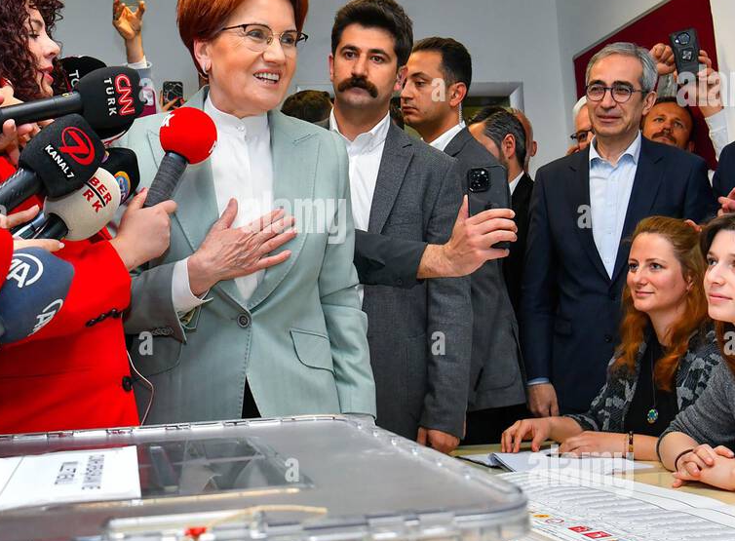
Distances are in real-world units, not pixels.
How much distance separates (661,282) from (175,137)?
142 centimetres

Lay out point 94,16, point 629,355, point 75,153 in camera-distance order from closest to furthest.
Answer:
point 75,153 → point 629,355 → point 94,16

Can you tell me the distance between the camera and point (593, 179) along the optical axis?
3279mm

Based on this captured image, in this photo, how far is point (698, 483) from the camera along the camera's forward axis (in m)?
1.90

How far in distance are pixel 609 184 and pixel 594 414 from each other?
897mm

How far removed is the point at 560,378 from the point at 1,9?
81.1 inches

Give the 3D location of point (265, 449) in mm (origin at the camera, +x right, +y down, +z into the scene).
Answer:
(-89, 156, 858)

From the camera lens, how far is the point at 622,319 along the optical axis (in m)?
2.83

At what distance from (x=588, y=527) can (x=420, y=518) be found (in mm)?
838

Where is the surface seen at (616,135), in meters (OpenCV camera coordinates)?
(0.80, -0.44, 3.25)

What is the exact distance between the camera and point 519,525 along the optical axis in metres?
0.65

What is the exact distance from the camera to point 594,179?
3.28 meters

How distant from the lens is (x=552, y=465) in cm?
197

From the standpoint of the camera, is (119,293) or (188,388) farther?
(188,388)

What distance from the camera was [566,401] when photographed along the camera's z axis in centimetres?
299

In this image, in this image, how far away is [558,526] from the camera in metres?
1.39

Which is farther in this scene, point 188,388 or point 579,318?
point 579,318

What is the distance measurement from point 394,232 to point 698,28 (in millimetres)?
2949

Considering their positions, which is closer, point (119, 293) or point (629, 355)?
point (119, 293)

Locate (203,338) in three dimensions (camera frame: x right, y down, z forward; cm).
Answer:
(-29, 12, 174)

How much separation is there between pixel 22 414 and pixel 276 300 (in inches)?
22.8

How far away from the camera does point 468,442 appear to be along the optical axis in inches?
117

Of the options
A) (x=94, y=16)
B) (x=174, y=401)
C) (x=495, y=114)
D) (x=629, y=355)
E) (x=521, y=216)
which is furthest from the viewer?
(x=94, y=16)
